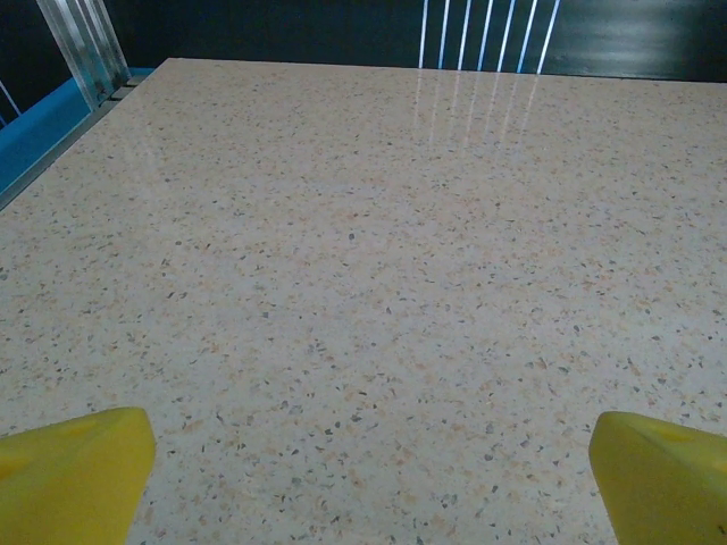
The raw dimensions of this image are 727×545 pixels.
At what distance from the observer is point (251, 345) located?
20.5cm

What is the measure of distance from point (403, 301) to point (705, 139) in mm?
287

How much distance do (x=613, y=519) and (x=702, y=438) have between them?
0.078 ft

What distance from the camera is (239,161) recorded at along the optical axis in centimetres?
31.3

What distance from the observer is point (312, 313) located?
0.714ft

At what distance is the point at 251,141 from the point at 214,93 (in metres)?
0.095

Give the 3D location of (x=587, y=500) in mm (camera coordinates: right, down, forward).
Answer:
(81, 83, 158)

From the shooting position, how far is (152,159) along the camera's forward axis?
0.316 meters

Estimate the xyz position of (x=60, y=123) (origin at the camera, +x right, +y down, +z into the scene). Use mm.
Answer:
(-285, -140, 412)

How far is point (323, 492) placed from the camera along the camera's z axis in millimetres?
161

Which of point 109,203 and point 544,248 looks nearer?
point 544,248

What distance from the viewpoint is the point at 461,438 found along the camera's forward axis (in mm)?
174

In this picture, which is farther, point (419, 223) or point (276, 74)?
point (276, 74)

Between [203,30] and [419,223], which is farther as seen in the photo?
[203,30]

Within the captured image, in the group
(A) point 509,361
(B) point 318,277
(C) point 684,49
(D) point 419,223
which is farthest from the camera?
(C) point 684,49

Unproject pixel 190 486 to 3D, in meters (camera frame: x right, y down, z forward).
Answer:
(-0.064, 0.079, 0.162)

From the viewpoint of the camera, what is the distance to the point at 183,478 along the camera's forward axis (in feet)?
0.539

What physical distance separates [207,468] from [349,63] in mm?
391

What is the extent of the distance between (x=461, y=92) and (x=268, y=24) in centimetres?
19.5

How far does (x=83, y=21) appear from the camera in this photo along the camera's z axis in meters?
0.416

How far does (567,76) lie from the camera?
1.340 ft

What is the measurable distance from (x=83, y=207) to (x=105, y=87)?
9.43 inches

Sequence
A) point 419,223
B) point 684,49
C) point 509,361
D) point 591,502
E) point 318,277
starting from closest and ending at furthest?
1. point 591,502
2. point 509,361
3. point 318,277
4. point 419,223
5. point 684,49
